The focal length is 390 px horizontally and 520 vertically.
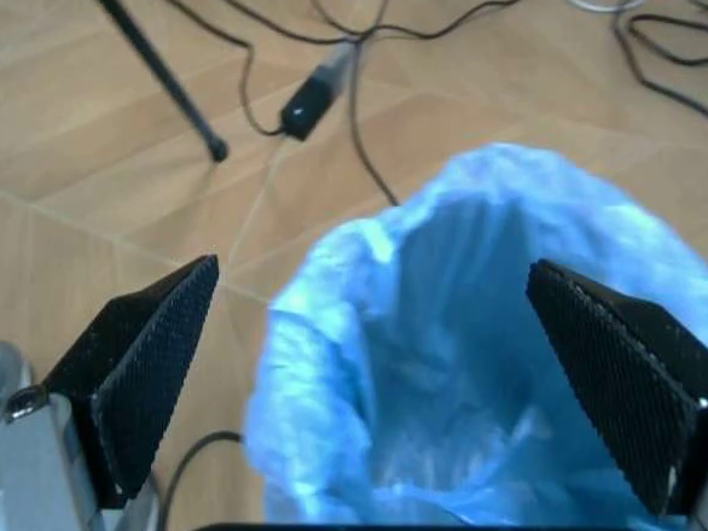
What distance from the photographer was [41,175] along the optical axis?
2.298 feet

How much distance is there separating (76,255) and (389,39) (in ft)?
2.113

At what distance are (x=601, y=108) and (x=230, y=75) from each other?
0.686 m

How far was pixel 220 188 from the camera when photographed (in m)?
0.651

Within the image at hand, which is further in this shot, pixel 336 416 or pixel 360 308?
pixel 360 308

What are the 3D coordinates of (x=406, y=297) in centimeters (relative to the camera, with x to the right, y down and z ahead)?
(4.3, 2.0, 32.6)

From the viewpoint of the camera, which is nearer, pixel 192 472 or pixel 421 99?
pixel 192 472

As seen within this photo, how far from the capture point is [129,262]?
1.951 feet

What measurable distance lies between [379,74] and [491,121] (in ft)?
0.723

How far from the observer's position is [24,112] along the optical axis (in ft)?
2.597

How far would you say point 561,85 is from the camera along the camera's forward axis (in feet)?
2.310

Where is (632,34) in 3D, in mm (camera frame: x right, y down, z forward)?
(526, -328, 755)

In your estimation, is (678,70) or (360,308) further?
(678,70)

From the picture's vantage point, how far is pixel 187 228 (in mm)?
617

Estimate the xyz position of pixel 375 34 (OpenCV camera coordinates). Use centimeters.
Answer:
(4.4, -36.0, 81.7)

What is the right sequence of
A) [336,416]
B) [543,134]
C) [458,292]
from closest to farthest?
[336,416] < [458,292] < [543,134]

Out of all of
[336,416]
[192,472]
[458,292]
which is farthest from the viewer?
[192,472]

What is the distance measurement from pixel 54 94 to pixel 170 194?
1.330ft

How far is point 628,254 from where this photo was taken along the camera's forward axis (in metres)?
0.238

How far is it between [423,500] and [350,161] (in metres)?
0.414

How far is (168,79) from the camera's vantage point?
546 mm

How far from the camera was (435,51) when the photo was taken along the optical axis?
2.545ft

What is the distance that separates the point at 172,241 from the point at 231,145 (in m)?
0.175
